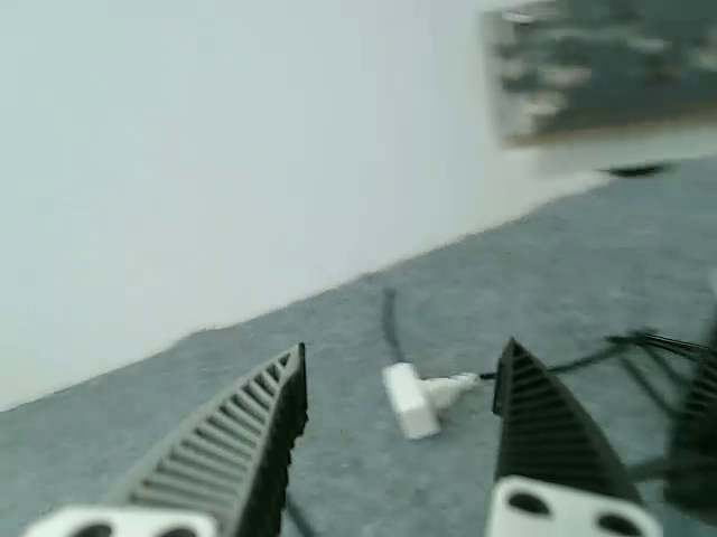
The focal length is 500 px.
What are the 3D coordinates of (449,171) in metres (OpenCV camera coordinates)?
(0.095, -0.098, 0.509)

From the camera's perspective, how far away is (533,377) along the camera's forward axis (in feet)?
0.353

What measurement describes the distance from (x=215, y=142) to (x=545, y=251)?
1.056 feet

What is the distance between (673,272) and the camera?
0.410m

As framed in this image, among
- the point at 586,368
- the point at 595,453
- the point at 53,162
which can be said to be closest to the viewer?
the point at 595,453

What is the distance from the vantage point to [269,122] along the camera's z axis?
0.451 meters

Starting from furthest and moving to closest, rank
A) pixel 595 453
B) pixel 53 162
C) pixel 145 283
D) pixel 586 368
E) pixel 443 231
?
pixel 443 231, pixel 145 283, pixel 53 162, pixel 586 368, pixel 595 453

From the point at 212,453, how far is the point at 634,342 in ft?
1.149

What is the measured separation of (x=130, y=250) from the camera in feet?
1.530

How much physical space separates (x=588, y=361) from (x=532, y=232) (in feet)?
0.638

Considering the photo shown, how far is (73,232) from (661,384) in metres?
0.474

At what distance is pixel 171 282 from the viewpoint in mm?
487

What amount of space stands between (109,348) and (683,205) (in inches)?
22.59

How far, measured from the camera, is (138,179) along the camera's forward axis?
1.456 ft

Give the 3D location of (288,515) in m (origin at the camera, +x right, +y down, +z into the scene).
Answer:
(-0.042, 0.154, 0.317)

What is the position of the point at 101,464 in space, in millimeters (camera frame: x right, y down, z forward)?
(-201, 155, 400)

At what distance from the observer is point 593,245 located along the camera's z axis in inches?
18.56

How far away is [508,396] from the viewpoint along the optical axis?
0.342ft

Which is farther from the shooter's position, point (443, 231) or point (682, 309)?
point (443, 231)

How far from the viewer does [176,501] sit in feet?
0.250

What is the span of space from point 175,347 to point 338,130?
10.71 inches

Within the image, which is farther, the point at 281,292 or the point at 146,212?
the point at 281,292
